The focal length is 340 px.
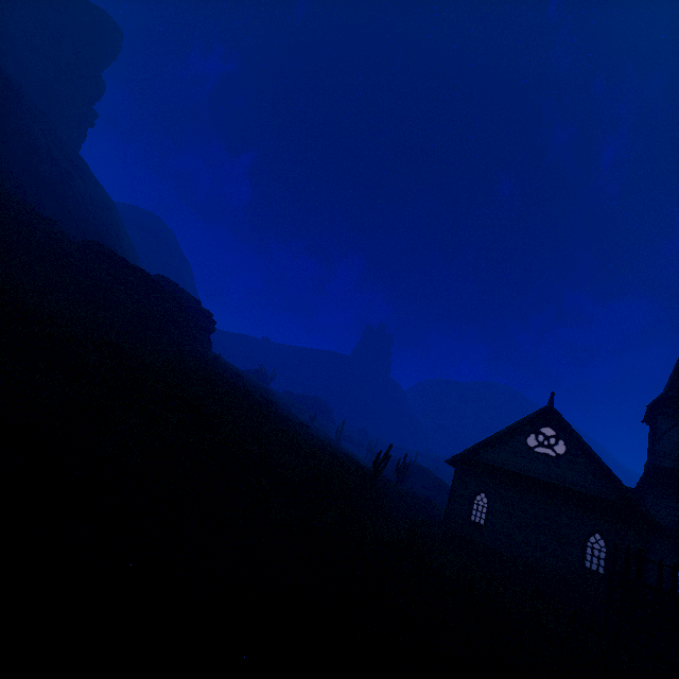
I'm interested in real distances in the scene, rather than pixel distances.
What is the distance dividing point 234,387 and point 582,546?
80.7 feet

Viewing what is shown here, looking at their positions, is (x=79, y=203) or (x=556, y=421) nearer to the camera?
(x=556, y=421)

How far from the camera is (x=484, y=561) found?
784 inches

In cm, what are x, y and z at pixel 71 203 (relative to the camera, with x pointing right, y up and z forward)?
(-3509, 1786, 4447)

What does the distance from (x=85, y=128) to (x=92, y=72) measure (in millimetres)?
8888

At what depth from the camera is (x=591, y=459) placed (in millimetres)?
19906

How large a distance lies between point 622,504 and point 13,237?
4052 centimetres

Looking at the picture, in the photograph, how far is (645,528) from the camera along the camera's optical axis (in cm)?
1747

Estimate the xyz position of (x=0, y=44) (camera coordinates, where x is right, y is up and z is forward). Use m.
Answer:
(-47.05, 41.01, 47.12)

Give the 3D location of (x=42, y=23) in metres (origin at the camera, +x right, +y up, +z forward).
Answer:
(-44.63, 47.50, 51.09)

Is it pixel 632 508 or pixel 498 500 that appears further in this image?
pixel 498 500

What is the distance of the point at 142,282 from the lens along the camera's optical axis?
33000mm

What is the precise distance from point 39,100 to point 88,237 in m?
27.2

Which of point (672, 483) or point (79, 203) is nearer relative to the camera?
point (672, 483)

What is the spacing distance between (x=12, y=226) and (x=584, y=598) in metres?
41.5

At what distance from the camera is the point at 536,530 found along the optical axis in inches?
780

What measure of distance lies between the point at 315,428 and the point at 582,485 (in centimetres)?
4782

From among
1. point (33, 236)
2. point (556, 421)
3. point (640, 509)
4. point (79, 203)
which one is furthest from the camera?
point (79, 203)

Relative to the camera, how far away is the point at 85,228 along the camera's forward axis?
4372cm

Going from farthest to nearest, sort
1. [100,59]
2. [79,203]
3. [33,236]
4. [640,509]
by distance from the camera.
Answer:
[100,59] → [79,203] → [33,236] → [640,509]

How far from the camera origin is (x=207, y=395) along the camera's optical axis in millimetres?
20703

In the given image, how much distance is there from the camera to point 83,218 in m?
45.4

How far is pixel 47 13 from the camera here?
51156 mm
